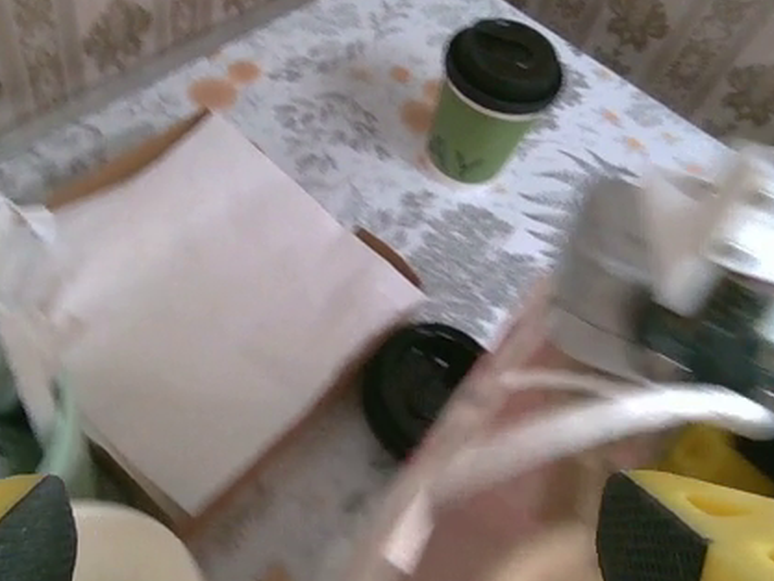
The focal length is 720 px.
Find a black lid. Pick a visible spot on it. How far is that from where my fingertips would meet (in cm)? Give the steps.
Where the fingertips would meet: at (336, 507), depth ≈ 9.4 cm
Black lid: at (499, 61), depth ≈ 49.9 cm
Ahead = object depth − fingertip depth = 49.9 − 9.4 = 40.5 cm
Right of the fingertips ≈ 12.0 cm
Down from the fingertips ≈ -16.0 cm
Total distance = √(ahead² + right² + down²) = √(40.5² + 12.0² + (-16.0)²) = 45.2 cm
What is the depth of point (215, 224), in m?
0.474
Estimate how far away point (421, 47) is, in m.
0.691
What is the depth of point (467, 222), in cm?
56.9
